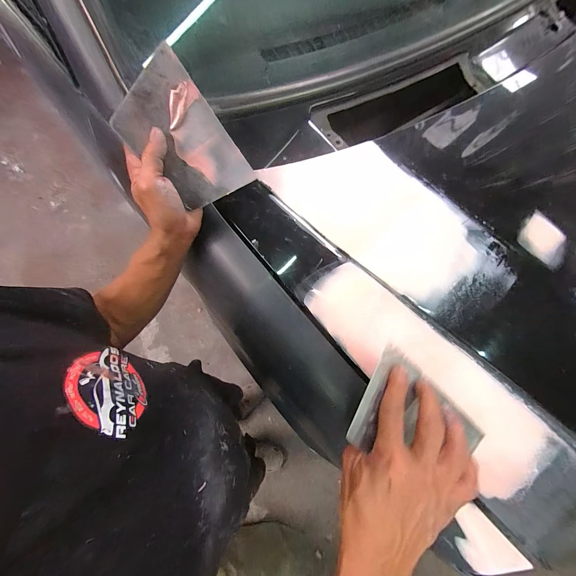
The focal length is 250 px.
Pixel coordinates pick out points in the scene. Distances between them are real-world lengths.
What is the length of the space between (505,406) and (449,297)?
0.485 ft

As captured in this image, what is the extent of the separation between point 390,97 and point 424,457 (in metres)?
0.517

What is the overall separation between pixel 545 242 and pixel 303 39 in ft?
1.564

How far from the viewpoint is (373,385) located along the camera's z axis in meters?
0.244

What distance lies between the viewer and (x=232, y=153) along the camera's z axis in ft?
0.953

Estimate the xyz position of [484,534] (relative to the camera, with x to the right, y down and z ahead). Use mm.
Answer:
(238, 298, 301)

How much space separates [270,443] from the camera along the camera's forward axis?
1174 mm

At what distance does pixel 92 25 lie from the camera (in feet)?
1.047

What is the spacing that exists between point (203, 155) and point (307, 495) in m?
1.416

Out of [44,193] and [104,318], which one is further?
[44,193]

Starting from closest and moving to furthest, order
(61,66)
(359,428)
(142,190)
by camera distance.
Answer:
(359,428) → (142,190) → (61,66)

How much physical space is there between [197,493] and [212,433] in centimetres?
7.6

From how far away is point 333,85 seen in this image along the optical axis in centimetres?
38.4

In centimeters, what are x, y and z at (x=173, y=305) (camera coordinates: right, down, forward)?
(-66.2, 9.9, 144.1)

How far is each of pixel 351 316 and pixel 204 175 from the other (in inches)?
9.85

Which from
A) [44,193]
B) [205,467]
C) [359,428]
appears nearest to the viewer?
[359,428]

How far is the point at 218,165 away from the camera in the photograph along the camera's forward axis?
0.293 meters

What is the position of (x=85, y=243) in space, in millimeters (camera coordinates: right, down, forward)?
(-1333, -294, 1643)

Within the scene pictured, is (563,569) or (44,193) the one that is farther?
(44,193)

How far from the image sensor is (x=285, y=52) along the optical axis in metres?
0.409

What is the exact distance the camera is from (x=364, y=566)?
0.191 meters

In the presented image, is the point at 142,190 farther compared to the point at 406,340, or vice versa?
the point at 406,340

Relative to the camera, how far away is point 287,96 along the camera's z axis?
0.371 metres
